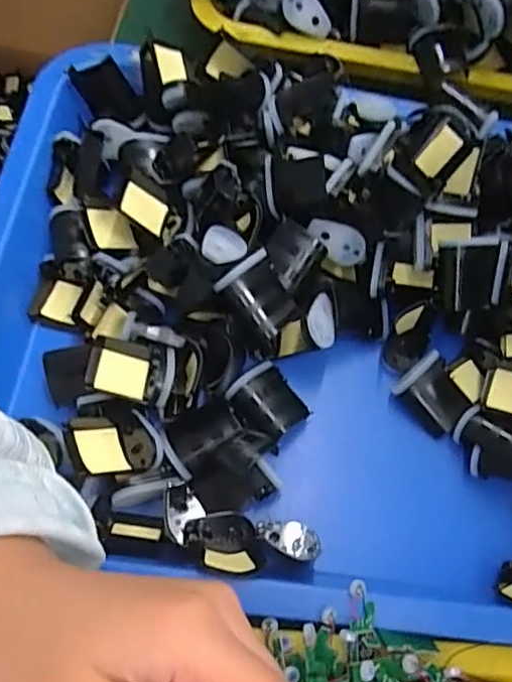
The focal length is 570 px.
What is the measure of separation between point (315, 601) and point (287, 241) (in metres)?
0.200

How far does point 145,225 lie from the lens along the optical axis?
13.89 inches

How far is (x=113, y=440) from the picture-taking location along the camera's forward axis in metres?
0.315

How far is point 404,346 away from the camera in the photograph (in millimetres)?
364

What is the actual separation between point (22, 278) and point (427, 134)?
25.3 centimetres

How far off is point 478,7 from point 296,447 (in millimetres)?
330

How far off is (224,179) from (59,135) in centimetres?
11.0

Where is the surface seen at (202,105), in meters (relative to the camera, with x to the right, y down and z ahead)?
(-0.029, -0.136, 0.379)

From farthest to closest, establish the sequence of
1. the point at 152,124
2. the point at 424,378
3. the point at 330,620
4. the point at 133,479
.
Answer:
the point at 152,124 → the point at 424,378 → the point at 133,479 → the point at 330,620

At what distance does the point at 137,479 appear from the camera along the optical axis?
0.989ft

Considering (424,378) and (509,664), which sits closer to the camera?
(509,664)

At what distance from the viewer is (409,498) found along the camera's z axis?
326 millimetres

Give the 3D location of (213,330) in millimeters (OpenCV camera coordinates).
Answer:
(-23, -4, 349)

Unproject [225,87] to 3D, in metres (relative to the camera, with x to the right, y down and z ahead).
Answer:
(-0.015, -0.144, 0.372)

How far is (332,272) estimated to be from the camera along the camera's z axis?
37.5 cm

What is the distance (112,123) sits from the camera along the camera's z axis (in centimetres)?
39.3

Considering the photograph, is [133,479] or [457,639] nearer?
[457,639]

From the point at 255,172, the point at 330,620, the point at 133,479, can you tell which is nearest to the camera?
the point at 330,620

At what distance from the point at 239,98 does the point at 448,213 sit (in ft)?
0.462

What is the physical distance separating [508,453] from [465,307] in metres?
0.098

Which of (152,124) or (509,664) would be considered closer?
(509,664)

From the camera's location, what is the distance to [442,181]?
0.331m

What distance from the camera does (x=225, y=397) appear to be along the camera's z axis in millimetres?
329
